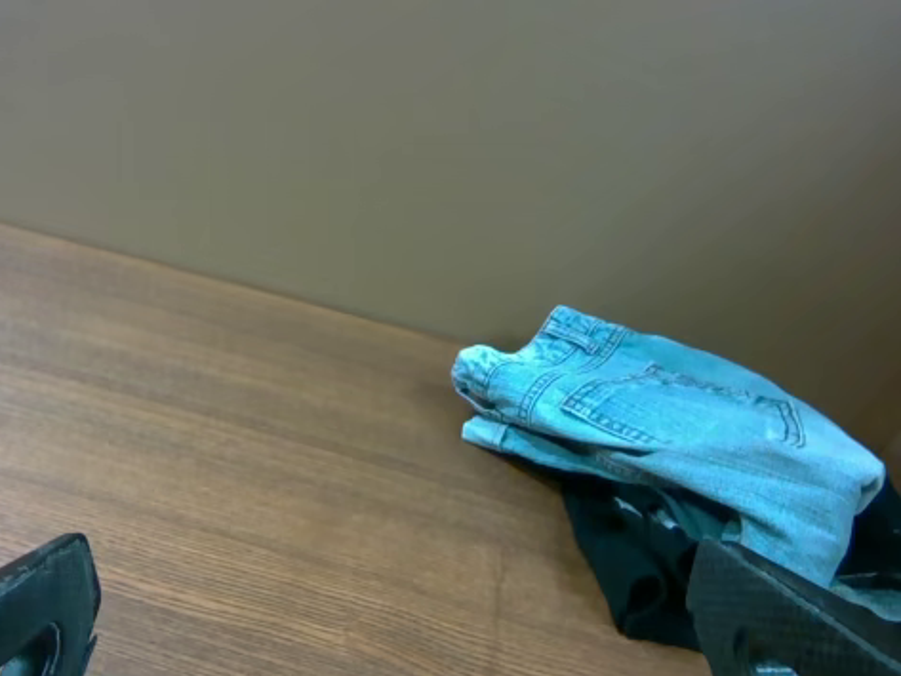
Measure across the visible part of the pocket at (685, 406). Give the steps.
Physical span ≈ 16.1 cm
Edge pixels: (562, 406), (793, 406)
Span in the image = 793 - 562 = 231 px
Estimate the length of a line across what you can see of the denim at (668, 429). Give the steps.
Physical span ≈ 26.4 cm
Edge pixels: (469, 348), (862, 508)
Span in the image = sqrt((862 - 469)^2 + (508 - 348)^2) = 424 px
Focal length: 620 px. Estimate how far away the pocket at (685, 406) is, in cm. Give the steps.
Distance from the camera = focal length * physical span / span in the image = 620 * 16.1 / 231 = 43.2 cm
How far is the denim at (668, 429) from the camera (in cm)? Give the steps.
Distance from the camera = focal length * physical span / span in the image = 620 * 26.4 / 424 = 38.6 cm
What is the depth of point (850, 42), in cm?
47.6
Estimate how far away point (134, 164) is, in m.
0.58
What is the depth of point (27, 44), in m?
0.54
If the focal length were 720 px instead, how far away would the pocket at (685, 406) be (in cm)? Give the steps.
Distance from the camera = focal length * physical span / span in the image = 720 * 16.1 / 231 = 50.2 cm
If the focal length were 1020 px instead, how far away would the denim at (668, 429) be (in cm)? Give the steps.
Distance from the camera = focal length * physical span / span in the image = 1020 * 26.4 / 424 = 63.5 cm
